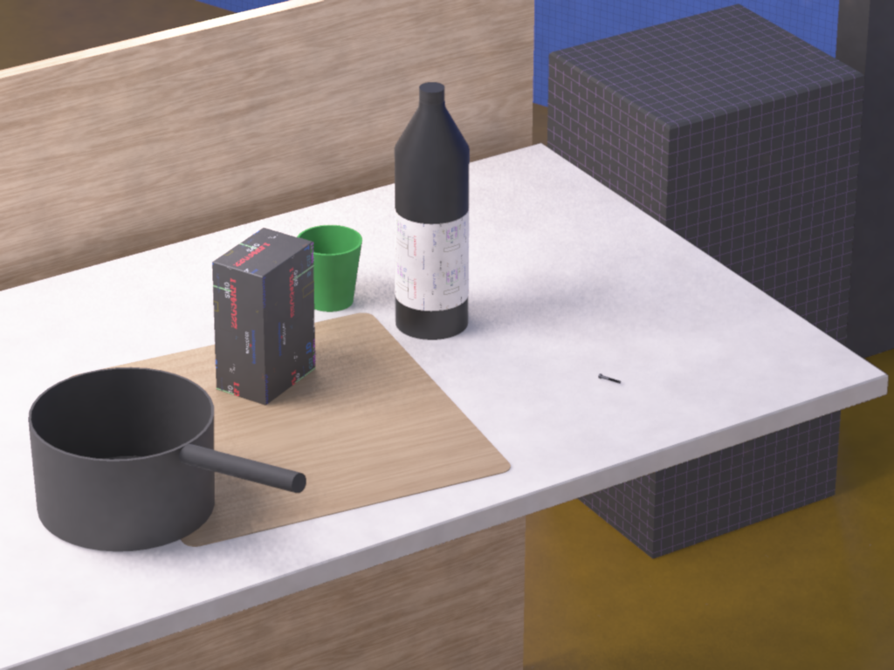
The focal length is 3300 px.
Calculate the distance from the pot at <134, 486> to the box at <264, 315>. -> It comes to 0.33 meters.
please estimate depth for the pot at <134, 486> -> Maybe 3.48 meters.
From the camera, how far is the bottle at <431, 222>? -> Looks like 3.85 meters.
Estimate how far from the lens the cup at <334, 265> is. -> 3.95 meters from the camera.
Tell me how far into the scene the box at <264, 315> sits, measured from the camera. -> The box at <264, 315> sits about 3.73 meters away.
Work out how far the spot at <657, 584> is from the camera's viewpoint. -> It's roughly 5.08 meters from the lens.
I'd like the distance from the camera to the spot at <769, 411>. -> Close to 3.79 meters.
How far is the spot at <776, 536> from where the picture was taken? -> 5.20 meters.
